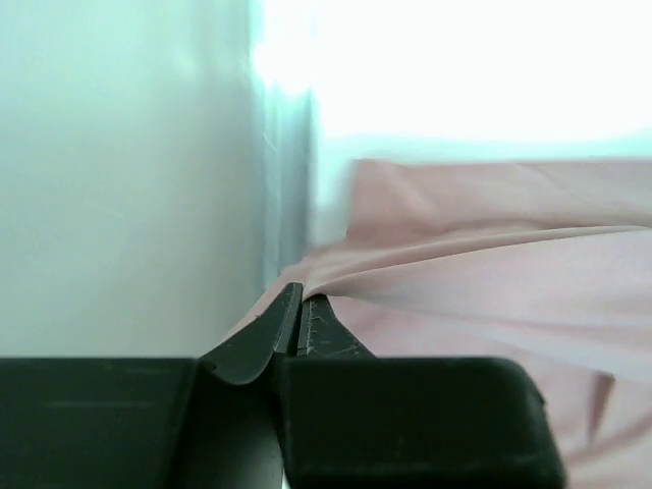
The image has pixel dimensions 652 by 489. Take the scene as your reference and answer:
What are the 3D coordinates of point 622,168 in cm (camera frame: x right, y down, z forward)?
(20.2, -5.3, 26.2)

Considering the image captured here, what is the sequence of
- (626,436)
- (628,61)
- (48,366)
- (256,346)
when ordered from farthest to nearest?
(626,436)
(628,61)
(256,346)
(48,366)

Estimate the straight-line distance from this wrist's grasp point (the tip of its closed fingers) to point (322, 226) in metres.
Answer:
0.191

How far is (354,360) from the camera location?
0.034 meters

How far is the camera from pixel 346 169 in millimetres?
311

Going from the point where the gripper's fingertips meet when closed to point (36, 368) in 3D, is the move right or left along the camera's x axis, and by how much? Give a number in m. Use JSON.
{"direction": "left", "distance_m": 0.019}

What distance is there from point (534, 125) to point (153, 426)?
0.299 metres

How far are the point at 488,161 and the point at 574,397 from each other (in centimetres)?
20.3

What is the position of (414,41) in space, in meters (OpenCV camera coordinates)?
(0.064, -0.137, 0.264)

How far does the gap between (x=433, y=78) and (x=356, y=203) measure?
0.099 meters

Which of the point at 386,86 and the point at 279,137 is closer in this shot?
the point at 386,86

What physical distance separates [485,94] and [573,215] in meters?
0.101

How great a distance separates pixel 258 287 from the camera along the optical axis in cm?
39.8

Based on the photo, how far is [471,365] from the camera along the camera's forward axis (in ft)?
0.110

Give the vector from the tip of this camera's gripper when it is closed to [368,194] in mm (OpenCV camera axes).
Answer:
(41, -55, 135)

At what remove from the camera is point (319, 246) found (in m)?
0.346

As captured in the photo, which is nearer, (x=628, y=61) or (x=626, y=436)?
(x=628, y=61)

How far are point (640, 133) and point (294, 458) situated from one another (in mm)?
321

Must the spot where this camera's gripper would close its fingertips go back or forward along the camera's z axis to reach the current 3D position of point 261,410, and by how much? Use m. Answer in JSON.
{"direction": "back", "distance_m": 0.096}

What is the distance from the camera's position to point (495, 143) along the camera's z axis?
0.276 m

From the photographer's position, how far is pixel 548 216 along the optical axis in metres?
0.269

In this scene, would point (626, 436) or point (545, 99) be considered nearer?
point (545, 99)

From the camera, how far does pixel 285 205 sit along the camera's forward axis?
36.1 cm

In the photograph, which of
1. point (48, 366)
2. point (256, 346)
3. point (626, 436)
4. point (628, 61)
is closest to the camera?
point (48, 366)

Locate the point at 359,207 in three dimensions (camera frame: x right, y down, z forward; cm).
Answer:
(2.9, -2.9, 28.4)

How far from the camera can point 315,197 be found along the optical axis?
13.00 inches

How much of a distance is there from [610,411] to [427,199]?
23.3 centimetres
